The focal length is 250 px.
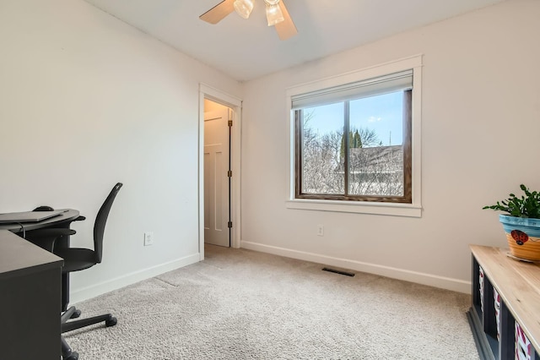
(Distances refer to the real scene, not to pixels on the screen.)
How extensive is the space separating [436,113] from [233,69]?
2.32m

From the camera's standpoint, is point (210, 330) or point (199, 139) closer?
point (210, 330)

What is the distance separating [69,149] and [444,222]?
10.3 feet

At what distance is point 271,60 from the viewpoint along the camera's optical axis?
2.92 m

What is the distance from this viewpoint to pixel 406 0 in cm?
196

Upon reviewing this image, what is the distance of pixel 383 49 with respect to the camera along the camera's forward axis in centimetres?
249

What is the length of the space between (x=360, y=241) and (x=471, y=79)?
1.74m

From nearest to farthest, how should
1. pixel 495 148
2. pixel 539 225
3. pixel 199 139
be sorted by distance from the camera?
1. pixel 539 225
2. pixel 495 148
3. pixel 199 139

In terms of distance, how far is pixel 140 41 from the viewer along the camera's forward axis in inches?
93.2

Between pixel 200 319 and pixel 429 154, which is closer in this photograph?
pixel 200 319

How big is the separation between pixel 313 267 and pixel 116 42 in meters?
2.88

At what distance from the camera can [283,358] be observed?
4.30 feet

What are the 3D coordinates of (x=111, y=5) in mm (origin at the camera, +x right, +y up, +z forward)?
(-1296, 1427, 2033)

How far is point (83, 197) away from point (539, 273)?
293cm

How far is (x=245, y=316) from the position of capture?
5.65 feet

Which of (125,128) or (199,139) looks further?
(199,139)

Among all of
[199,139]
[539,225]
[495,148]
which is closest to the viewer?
[539,225]

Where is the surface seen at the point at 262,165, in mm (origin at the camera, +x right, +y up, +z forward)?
(-97, 199, 3342)

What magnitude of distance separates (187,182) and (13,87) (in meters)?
1.55

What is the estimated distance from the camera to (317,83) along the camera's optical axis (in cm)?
288

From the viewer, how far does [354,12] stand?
2.11 metres

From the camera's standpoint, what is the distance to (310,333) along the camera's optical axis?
1540 millimetres

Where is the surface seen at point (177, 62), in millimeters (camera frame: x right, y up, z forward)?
(-1005, 1281, 2701)
